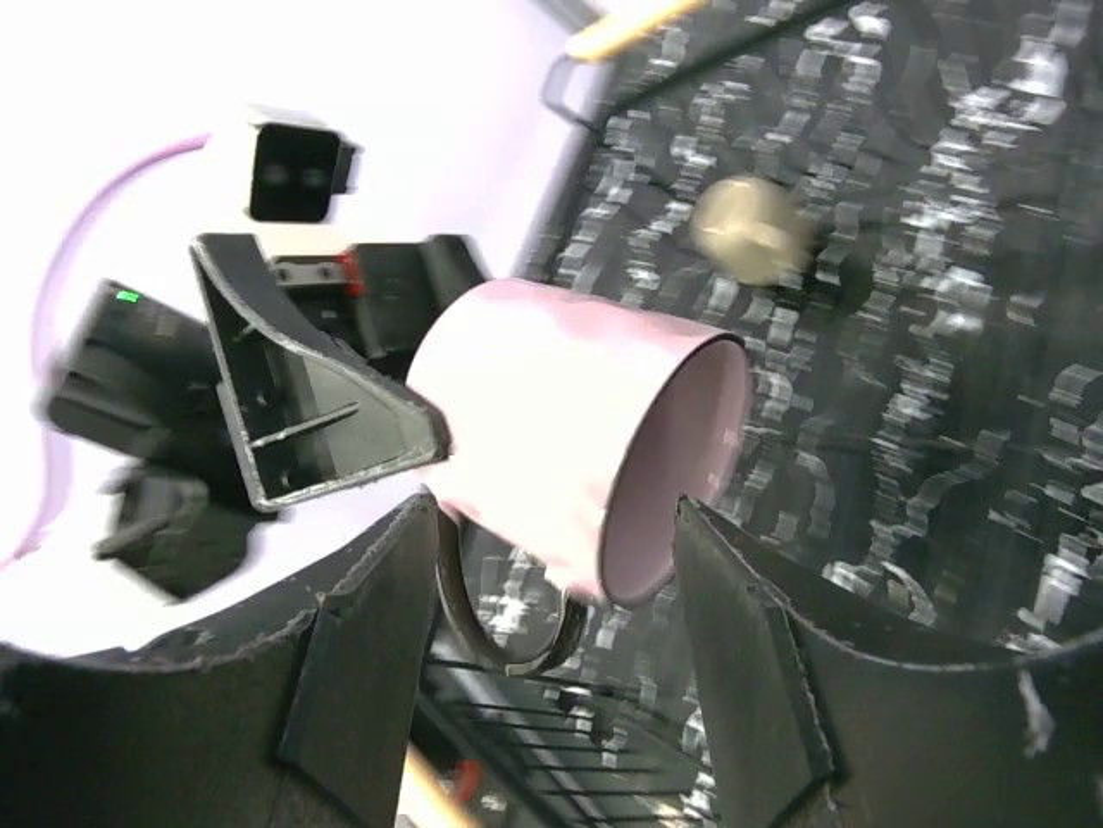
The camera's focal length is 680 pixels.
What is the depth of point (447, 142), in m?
0.776
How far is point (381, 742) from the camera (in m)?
0.101
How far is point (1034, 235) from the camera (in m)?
0.377
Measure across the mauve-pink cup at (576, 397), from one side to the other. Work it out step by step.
True size ≈ 7.7 cm
Edge pixels: (536, 557), (602, 300)
Size in the image = √((602 − 536)² + (557 − 300)²) = 265 px
